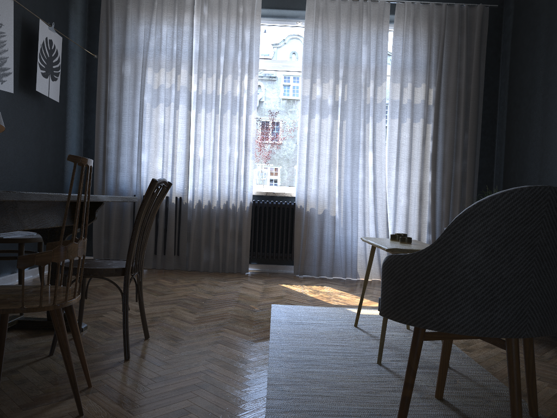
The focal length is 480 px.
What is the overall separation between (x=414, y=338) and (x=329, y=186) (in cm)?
331

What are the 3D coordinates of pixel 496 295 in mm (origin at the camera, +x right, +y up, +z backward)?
(643, -233, -1420)

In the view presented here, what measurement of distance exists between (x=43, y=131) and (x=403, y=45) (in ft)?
11.4

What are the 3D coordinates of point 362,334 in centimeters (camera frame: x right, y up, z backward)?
(47, -67, -272)

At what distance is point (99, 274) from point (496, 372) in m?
1.84

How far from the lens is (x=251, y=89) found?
479cm

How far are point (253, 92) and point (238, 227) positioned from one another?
135 centimetres

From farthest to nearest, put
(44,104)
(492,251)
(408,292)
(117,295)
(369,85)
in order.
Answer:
(369,85)
(44,104)
(117,295)
(408,292)
(492,251)

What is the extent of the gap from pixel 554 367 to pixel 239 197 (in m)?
3.16

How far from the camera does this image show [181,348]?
7.67 ft

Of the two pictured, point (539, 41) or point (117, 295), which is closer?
point (117, 295)

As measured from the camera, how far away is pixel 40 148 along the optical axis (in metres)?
4.13

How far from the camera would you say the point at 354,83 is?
482 cm

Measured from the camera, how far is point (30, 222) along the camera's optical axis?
2.05m

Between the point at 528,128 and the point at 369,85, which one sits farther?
the point at 369,85

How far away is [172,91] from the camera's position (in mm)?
4875

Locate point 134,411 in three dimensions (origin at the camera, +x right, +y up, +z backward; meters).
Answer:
(-0.49, -0.66, -1.63)

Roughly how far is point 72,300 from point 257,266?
3473 mm

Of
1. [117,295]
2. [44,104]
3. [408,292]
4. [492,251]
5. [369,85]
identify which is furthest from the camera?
[369,85]

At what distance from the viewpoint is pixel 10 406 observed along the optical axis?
162 cm

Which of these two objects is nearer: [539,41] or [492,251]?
[492,251]

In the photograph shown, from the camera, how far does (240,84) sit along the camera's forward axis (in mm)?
4782

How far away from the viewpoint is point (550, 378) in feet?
7.05
